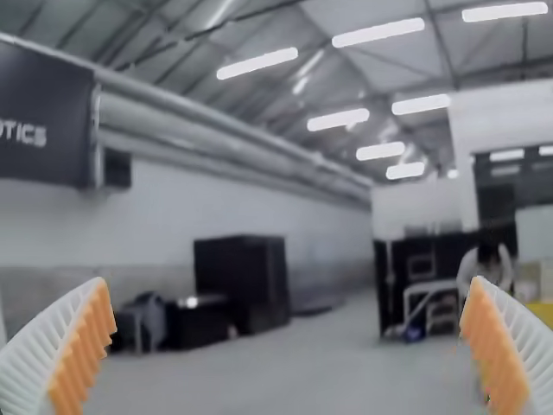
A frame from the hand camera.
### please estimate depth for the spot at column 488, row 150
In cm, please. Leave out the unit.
625

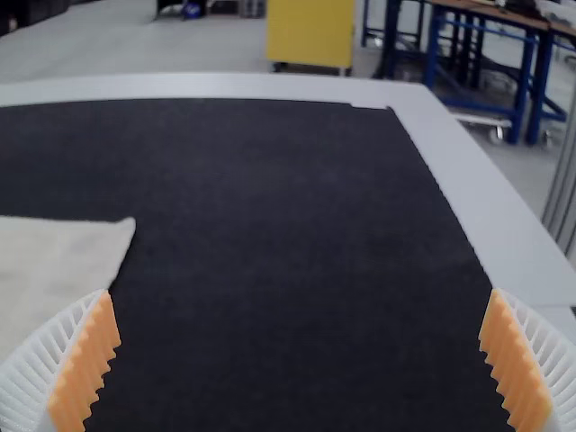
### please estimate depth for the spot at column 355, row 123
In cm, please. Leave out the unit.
80

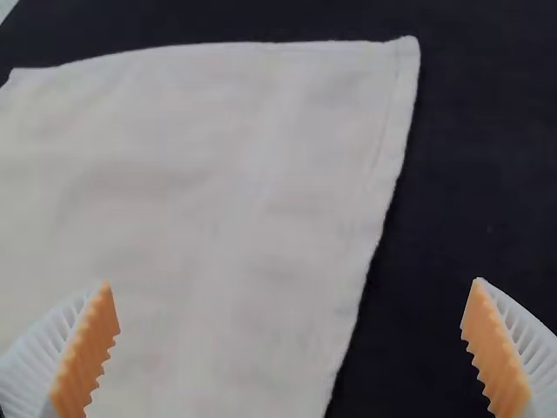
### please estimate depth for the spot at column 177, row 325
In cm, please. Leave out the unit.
24

